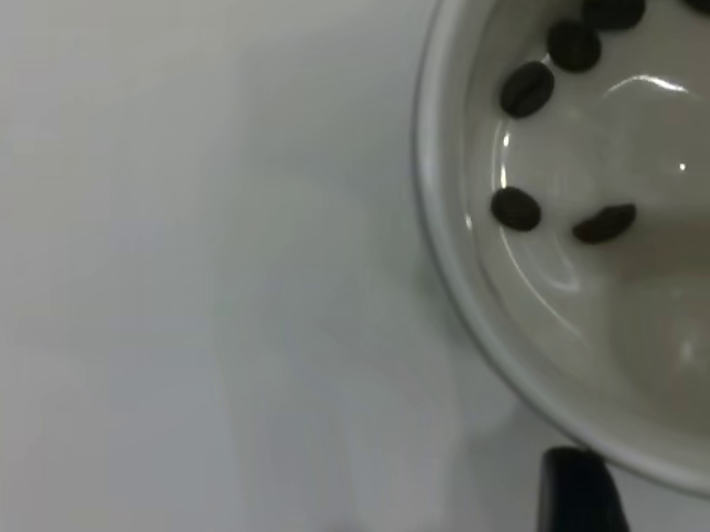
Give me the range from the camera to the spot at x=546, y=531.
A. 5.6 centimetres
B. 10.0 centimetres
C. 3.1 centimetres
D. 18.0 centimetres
B. 10.0 centimetres
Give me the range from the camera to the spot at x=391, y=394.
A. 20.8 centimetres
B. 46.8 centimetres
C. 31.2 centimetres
A. 20.8 centimetres
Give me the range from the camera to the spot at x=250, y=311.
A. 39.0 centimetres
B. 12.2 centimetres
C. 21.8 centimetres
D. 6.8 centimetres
C. 21.8 centimetres
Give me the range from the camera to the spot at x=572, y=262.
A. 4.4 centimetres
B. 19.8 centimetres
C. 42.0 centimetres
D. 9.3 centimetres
B. 19.8 centimetres
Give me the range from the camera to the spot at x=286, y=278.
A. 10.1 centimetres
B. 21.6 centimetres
B. 21.6 centimetres
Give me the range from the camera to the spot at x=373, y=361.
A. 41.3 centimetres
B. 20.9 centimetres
B. 20.9 centimetres
